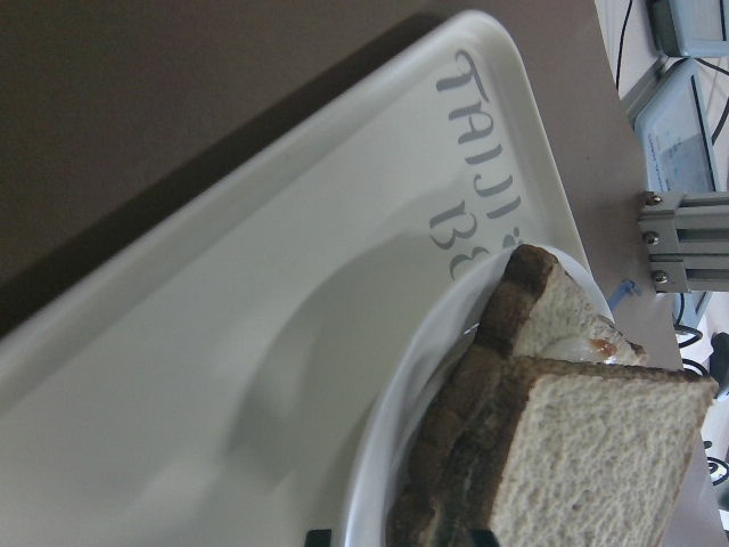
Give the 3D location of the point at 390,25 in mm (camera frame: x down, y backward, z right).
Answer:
(-95, -201, 9)

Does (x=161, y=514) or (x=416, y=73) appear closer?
(x=161, y=514)

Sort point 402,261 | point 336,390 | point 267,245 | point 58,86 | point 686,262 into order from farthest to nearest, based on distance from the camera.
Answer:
point 686,262 > point 402,261 > point 336,390 > point 267,245 > point 58,86

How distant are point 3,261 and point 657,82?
29.04 inches

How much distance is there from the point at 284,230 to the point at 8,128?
0.08 meters

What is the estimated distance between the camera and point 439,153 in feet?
0.72

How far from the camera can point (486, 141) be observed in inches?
9.57

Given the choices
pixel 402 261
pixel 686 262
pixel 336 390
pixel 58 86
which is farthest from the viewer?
pixel 686 262

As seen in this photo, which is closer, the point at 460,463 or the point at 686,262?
the point at 460,463

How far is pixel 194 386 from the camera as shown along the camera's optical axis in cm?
15.2

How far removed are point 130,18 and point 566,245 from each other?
23.3 centimetres

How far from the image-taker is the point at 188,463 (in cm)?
15.1

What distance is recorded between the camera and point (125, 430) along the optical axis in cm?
13.9

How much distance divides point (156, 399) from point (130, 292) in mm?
31

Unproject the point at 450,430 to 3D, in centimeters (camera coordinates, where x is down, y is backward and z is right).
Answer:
(5.1, -17.7, 2.9)

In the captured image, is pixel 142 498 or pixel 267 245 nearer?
pixel 142 498

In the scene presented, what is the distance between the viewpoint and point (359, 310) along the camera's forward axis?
0.19 m

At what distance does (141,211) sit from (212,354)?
45 millimetres

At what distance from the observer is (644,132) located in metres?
0.58

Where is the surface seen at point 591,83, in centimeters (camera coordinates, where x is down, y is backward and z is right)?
(-11.4, -31.3, 13.4)

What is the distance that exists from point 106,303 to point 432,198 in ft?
0.43

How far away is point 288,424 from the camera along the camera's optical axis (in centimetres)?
17.4

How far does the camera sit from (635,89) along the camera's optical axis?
0.62 m
